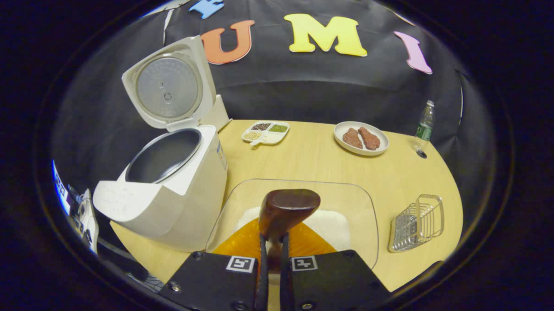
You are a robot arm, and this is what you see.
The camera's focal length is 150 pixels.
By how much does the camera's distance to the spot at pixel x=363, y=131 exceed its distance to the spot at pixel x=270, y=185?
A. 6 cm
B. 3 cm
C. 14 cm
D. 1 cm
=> C
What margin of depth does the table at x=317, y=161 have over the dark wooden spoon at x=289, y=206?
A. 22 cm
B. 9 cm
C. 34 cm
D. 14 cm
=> C
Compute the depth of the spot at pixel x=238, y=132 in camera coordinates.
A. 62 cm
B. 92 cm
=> A
